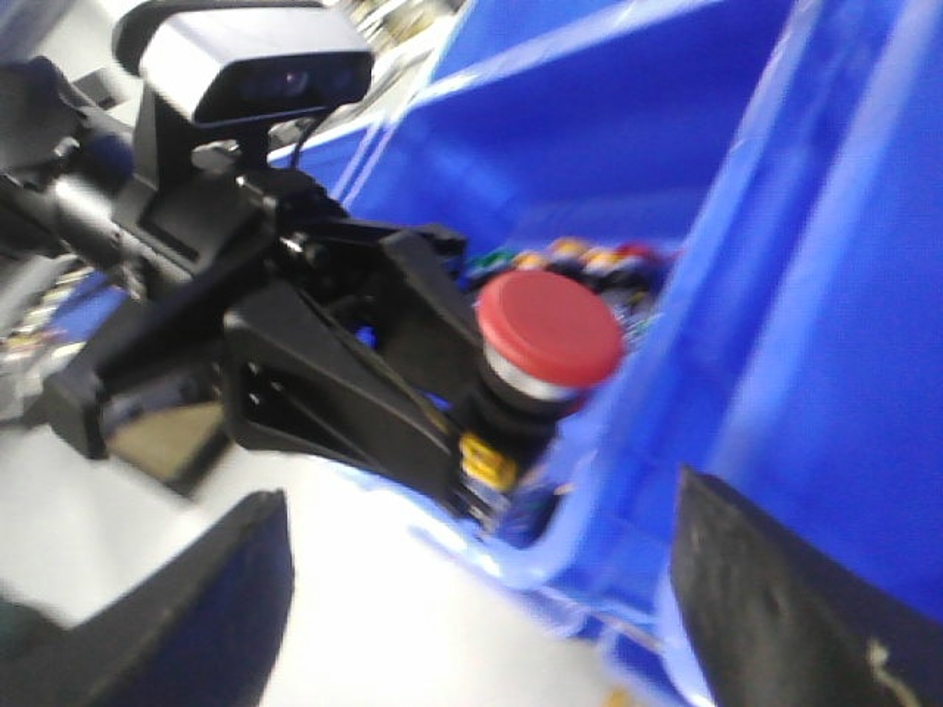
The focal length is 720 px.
(1) With 10 centimetres more along my pointing direction, would I still be short of the red button near x=541, y=320?
Solution: no
(2) need the TCP aimed at the red button near x=541, y=320, camera frame up or down?
Solution: up
